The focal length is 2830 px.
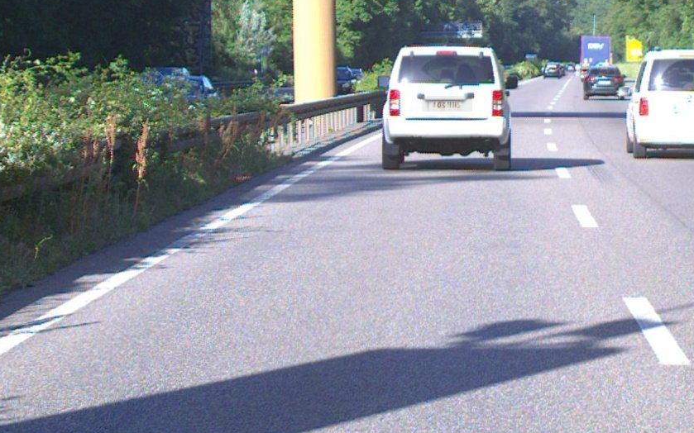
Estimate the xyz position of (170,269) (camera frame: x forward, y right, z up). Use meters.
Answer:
(20.49, -1.26, -0.38)

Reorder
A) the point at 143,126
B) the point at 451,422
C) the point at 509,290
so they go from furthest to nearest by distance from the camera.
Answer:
the point at 143,126
the point at 509,290
the point at 451,422

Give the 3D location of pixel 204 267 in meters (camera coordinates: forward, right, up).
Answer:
(20.56, -1.03, -0.36)

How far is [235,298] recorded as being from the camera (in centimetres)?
1814

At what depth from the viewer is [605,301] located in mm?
17784

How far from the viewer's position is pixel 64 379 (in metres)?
13.5

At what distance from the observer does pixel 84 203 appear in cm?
2257

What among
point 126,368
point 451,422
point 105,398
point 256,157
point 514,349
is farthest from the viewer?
point 256,157

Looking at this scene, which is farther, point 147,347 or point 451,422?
point 147,347

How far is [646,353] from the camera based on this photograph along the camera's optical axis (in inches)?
578

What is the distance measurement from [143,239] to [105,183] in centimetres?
59

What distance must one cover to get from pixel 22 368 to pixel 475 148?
25.9m

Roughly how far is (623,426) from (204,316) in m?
5.40

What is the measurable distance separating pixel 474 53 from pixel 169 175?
1354 centimetres

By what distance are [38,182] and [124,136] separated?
2777 millimetres

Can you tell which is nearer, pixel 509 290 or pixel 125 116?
pixel 509 290

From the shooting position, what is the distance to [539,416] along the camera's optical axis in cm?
1216

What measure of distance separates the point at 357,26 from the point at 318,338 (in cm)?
5745

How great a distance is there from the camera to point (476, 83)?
127ft

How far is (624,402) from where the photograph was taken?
41.6 ft

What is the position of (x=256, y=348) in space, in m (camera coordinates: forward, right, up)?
(14.94, -0.48, -0.69)

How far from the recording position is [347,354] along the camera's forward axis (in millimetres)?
14629

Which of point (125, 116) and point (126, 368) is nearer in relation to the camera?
point (126, 368)
